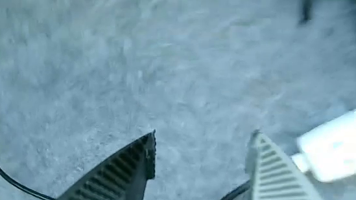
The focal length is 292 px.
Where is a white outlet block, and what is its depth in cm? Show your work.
Location: (342, 143)
Endpoints: (328, 122), (351, 175)
Span in the image = √((351 - 328)² + (175 - 122)²) = 58 px
Real span ≈ 3.3 cm
Depth = focal length × real span / span in the image = 292 × 3.3 / 58 = 16.6 cm
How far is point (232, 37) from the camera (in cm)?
18.7
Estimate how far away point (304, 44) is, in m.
0.18
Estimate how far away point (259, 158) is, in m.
0.11
